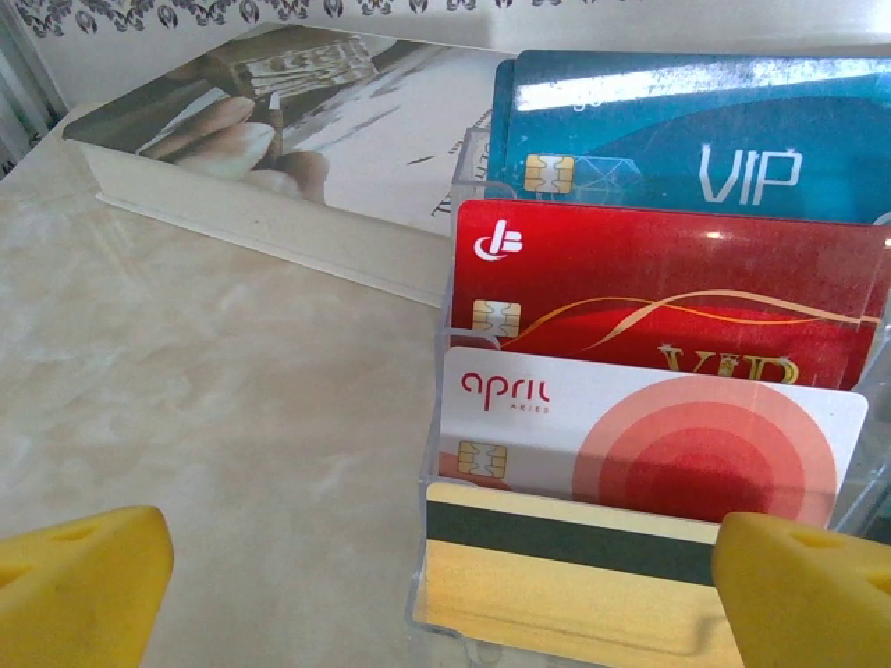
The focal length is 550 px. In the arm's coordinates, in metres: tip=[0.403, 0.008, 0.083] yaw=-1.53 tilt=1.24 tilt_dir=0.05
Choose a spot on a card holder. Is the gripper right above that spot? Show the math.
Card holder: at (526, 578)
Spot straight below the gripper: (446, 654)
Gap right in the picture ≈ 0.018 m
Gap up in the picture ≈ 0.008 m
Picture right, in the arm's axes = (cos(yaw), sin(yaw)) = (cos(-1.53), sin(-1.53)) = (0.041, -0.999)
Picture up, in the arm's axes = (-sin(yaw), cos(yaw)) = (0.999, 0.041)
Move = gap right × picture right + gap up × picture up = 0.018 × (0.041, -0.999) + 0.008 × (0.999, 0.041) = (0.009, -0.018) m
Target = tip + move = (0.403, 0.008) + (0.009, -0.018) = (0.412, -0.010) m
Length of the move = √(0.009² + (-0.018)²) = 0.02012 m
Lined up (within 0.02 m)? 0.02012 ≥ 0.02, so no
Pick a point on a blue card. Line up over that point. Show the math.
Blue card: at (784, 138)
Spot straight below the gripper: (446, 654)
Gap right in the picture ≈ 0.074 m
Gap up in the picture ≈ 0.071 m
Picture right, in the arm's axes = (cos(yaw), sin(yaw)) = (cos(-1.53), sin(-1.53)) = (0.041, -0.999)
Picture up, in the arm's axes = (-sin(yaw), cos(yaw)) = (0.999, 0.041)
Move = gap right × picture right + gap up × picture up = 0.074 × (0.041, -0.999) + 0.071 × (0.999, 0.041) = (0.074, -0.071) m
Target = tip + move = (0.403, 0.008) + (0.074, -0.071) = (0.477, -0.063) m
Length of the move = √(0.074² + (-0.071)²) = 0.103 m
Lined up before the move (within 0.02 m)? 0.103 ≥ 0.02, so no
